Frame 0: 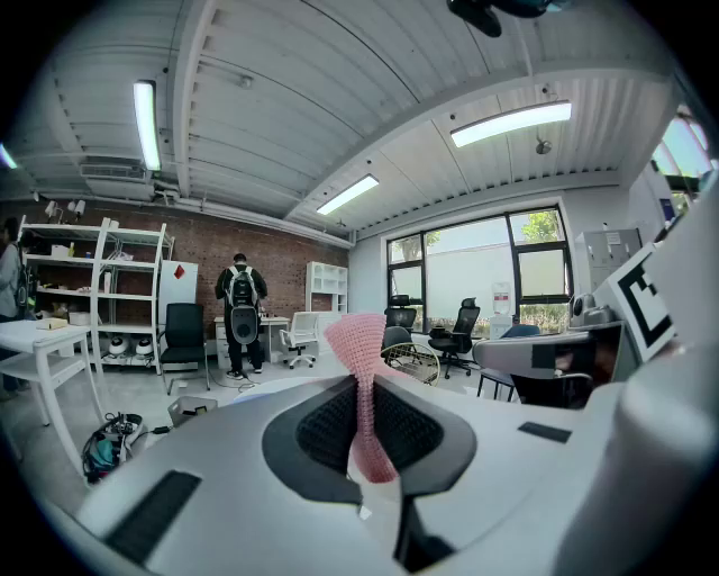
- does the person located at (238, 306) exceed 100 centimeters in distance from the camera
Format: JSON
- {"result": true}
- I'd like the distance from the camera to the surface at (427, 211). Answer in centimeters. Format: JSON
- {"result_cm": 279}
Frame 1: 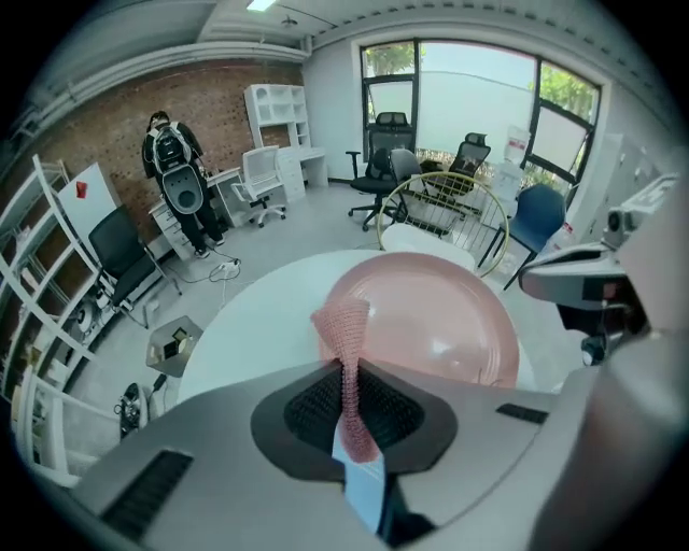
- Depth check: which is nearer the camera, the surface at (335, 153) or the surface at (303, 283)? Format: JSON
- {"result": "surface at (303, 283)"}
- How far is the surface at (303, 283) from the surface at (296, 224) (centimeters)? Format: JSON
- {"result_cm": 170}
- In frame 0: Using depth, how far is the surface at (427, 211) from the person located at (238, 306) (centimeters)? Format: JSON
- {"result_cm": 328}
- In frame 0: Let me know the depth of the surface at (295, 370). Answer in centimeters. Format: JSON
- {"result_cm": 221}
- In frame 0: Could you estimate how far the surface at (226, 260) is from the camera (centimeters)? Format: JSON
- {"result_cm": 242}
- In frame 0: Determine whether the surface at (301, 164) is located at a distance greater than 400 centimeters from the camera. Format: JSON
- {"result": false}
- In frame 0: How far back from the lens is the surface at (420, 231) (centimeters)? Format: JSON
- {"result_cm": 323}
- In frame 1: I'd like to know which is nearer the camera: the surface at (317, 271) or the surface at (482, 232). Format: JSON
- {"result": "surface at (317, 271)"}
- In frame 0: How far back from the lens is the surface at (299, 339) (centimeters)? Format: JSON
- {"result_cm": 233}
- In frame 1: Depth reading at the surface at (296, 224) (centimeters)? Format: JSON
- {"result_cm": 178}
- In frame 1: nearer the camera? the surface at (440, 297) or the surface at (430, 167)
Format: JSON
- {"result": "surface at (440, 297)"}
